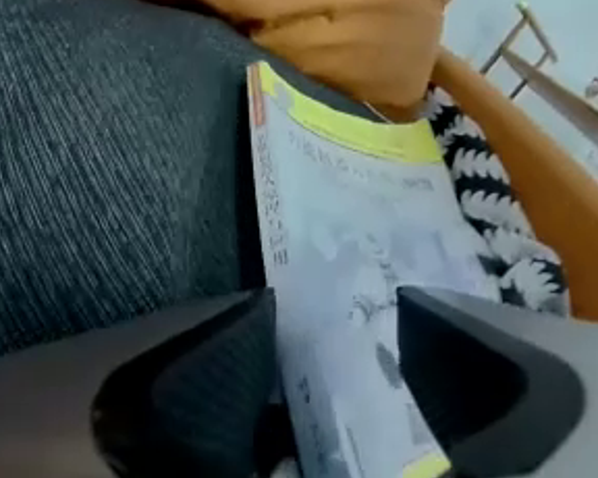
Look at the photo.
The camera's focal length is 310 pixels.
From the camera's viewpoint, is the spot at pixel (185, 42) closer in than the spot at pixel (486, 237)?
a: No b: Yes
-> b: Yes
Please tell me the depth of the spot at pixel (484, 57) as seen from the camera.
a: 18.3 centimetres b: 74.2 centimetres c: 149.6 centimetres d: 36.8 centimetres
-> b: 74.2 centimetres
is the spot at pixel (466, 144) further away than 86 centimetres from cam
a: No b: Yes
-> a: No
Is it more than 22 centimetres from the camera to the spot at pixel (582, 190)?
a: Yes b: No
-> a: Yes
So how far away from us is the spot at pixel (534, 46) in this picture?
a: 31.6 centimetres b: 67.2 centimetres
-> b: 67.2 centimetres
